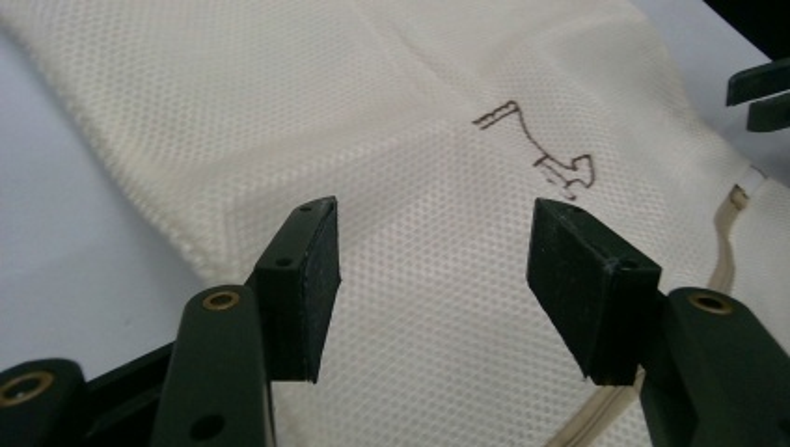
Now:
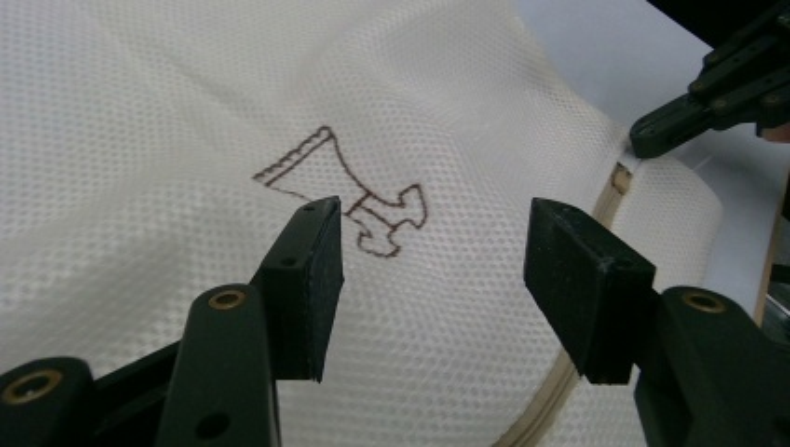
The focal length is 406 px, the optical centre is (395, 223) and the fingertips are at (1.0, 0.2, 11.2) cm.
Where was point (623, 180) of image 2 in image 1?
[741, 198]
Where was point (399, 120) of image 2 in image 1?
[573, 104]
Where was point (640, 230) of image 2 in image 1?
[754, 242]
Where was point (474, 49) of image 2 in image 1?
[622, 67]
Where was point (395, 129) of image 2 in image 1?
[571, 111]
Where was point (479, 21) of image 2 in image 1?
[630, 44]
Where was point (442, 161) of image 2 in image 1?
[610, 140]
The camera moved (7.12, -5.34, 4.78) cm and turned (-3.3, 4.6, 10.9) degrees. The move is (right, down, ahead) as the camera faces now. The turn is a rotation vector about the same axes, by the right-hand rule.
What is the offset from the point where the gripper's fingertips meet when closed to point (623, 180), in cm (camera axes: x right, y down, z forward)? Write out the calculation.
In image 1: (741, 198)
Lens distortion: small
With the camera's turn undone = (741, 198) rotated by (3.3, -4.6, -10.9) degrees = (679, 118)
Parallax in y = 118 - 180 = -62 px
Pixels from centre = 118 - 223 = -105 px
Depth = (focal length × move down - pixels from centre × move ahead) / parallax = (406 × (-5.34) - (-105) × 4.78) / (-62) = (-2168.04 - (-501.9)) / (-62) = -1666.14 / (-62) = 26.9 cm
Right of the camera ≈ 15.3 cm
Down from the camera ≈ -2.9 cm
Offset = (right, down, depth) - fingertips = (15.3, -2.9, 26.9) - (1.0, 0.2, 11.2) = (14.3, -3.1, 15.7) cm
Is that point where the fingertips would close? no
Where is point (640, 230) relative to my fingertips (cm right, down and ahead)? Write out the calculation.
In image 1: (754, 242)
Lens distortion: small
With the camera's turn undone = (754, 242) rotated by (3.3, -4.6, -10.9) degrees = (696, 157)
Parallax in y = 157 - 230 = -73 px
Pixels from centre = 157 - 223 = -66 px
Depth = (focal length × move down - pixels from centre × move ahead) / parallax = (406 × (-5.34) - (-66) × 4.78) / (-73) = (-2168.04 - (-315.48)) / (-73) = -1852.56 / (-73) = 25.4 cm
Right of the camera = (x - centre x) × depth / focal length = (640 - 395) × 25.4 / 406 = 15.3 cm
Down from the camera = (y - centre y) × depth / focal length = (230 - 223) × 25.4 / 406 = 0.4 cm
Offset = (right, down, depth) - fingertips = (15.3, 0.4, 25.4) - (1.0, 0.2, 11.2) = (14.3, 0.2, 14.2) cm
Is that point where the fingertips would close? no
